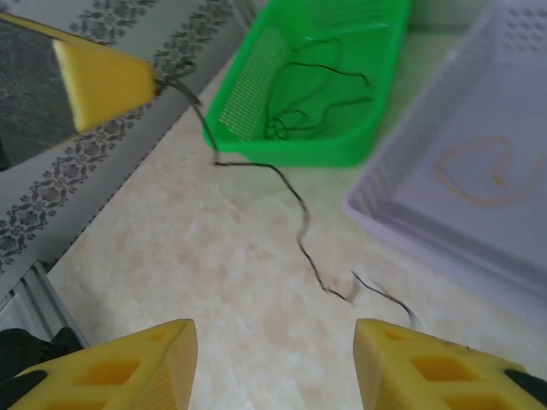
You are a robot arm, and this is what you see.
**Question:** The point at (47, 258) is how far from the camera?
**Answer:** 0.694m

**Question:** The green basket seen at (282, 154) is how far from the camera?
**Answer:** 0.441m

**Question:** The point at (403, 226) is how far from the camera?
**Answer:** 0.392m

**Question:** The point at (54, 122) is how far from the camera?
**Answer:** 0.134m

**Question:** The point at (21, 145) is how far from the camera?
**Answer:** 0.136m

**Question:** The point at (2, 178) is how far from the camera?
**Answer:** 0.592m

